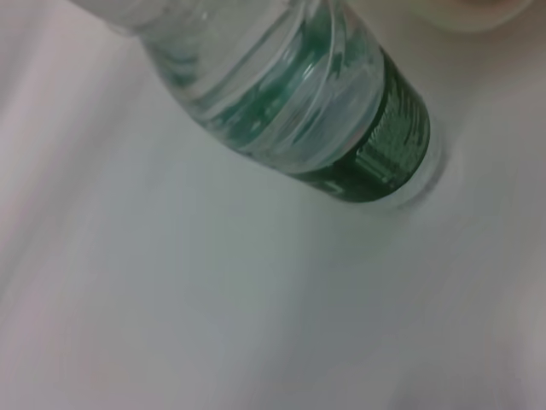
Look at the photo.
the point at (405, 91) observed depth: 18.7 cm
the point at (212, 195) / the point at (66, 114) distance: 16.4 cm
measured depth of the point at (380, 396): 22.7 cm
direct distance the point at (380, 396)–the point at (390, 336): 2.6 cm
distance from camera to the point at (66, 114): 39.1 cm
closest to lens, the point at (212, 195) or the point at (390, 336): The point at (390, 336)
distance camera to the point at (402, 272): 23.3 cm
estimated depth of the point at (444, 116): 23.7 cm
